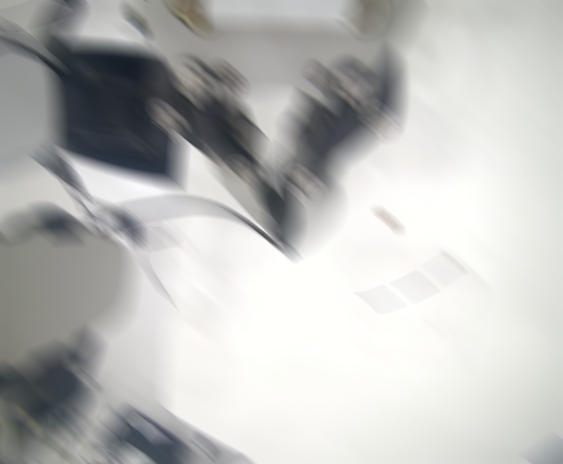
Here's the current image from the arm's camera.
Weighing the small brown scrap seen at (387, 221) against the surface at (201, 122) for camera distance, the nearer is the surface at (201, 122).
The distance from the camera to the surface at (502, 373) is 9.0 in.
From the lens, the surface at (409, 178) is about 7.8 in away.
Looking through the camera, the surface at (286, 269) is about 10.3 in away.
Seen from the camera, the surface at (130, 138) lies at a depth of 24.6 in.
